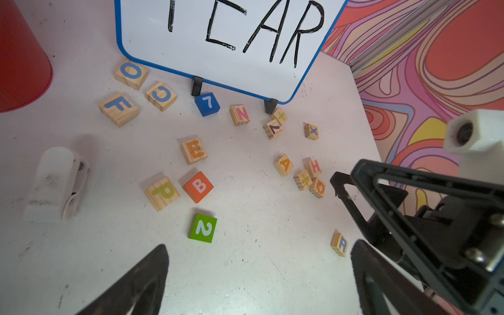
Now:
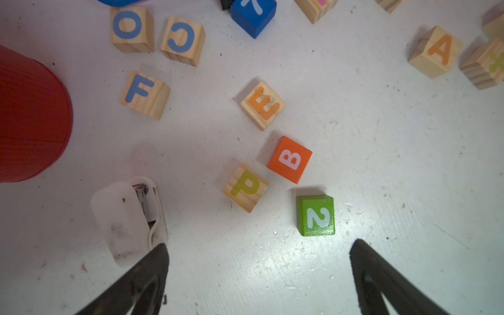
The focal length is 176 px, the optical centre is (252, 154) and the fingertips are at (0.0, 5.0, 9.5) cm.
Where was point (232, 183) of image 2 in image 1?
[155, 186]
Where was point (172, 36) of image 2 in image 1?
[157, 91]
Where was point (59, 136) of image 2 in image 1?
[23, 98]
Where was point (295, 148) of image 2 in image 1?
[204, 180]
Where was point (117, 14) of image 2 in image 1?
[128, 62]
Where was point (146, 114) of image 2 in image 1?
[114, 120]
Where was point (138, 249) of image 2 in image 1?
[58, 202]
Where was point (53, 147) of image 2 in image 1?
[11, 102]
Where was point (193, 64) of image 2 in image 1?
[161, 110]
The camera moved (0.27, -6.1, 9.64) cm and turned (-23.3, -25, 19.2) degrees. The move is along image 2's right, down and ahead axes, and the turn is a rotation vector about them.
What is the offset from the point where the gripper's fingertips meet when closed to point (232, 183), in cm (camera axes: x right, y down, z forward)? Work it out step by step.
Match in image 1: (155, 186)
Lens distortion: small
Without the rotation = (155, 186) rotated by (23.3, 25, -19.2) degrees = (243, 129)
Shift in y = 129 − 183 = -54 px
Pixels from centre = 129 − 154 = -25 px
Depth = (focal length × move down − pixels from centre × move ahead) / shift = (176 × (-6.1) − (-25) × 9.64) / (-54) = (-1073.6 − (-241)) / (-54) = -832.6 / (-54) = 15.4 cm
Right of the camera ≈ -1.8 cm
Down from the camera ≈ 2.3 cm
From the fingertips = (right, down, depth) − fingertips = (-1.8, 2.3, 15.4) − (0.0, 5.0, 9.5) = (-1.8, -2.7, 5.9) cm
Would the fingertips close on that exact spot? no
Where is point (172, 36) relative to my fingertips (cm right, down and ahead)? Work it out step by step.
Match in image 1: (157, 91)
Lens distortion: small
Without the rotation = (157, 91) rotated by (23.3, 25, -19.2) degrees = (204, 39)
Shift in x = 204 − 172 = 32 px
Pixels from centre = 204 − 252 = -48 px
Depth = (focal length × move right − pixels from centre × move ahead) / shift = (176 × 0.27 − (-48) × 9.64) / 32 = (47.52 − (-462.72)) / 32 = 510.24 / 32 = 15.9 cm
Right of the camera ≈ -7.2 cm
Down from the camera ≈ -10.0 cm
From the fingertips = (right, down, depth) − fingertips = (-7.2, -10.0, 15.9) − (0.0, 5.0, 9.5) = (-7.2, -15.0, 6.4) cm
Would the fingertips close on that exact spot? no
